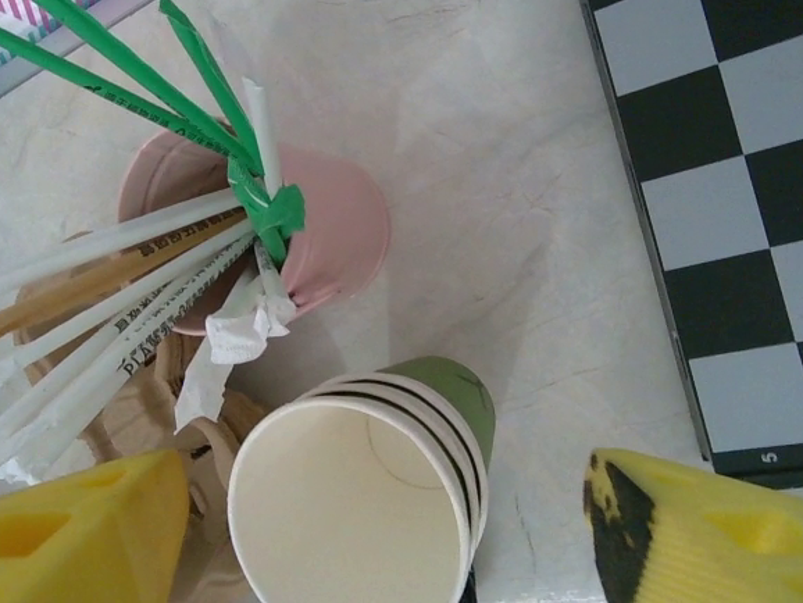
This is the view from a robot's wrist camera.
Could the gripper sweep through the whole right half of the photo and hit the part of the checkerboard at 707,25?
yes
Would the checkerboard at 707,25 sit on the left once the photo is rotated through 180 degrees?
yes
